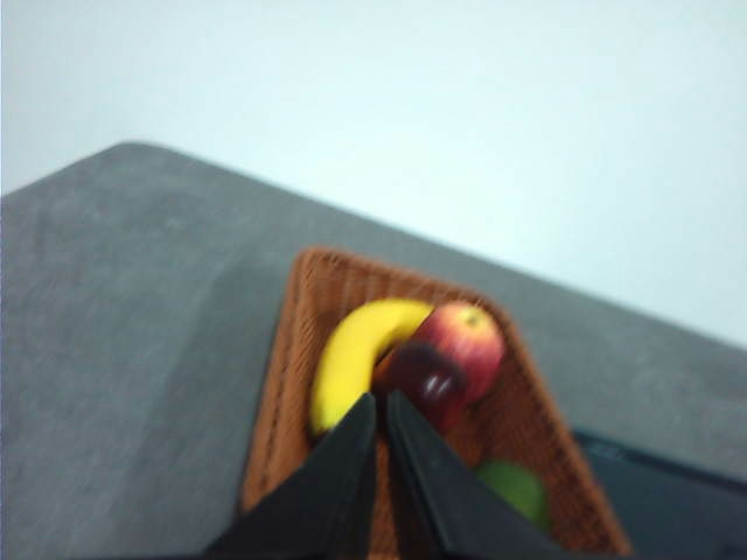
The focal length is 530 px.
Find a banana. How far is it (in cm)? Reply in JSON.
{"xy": [356, 356], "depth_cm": 36.1}
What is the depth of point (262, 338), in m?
0.431
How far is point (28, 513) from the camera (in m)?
0.247
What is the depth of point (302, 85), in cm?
68.9
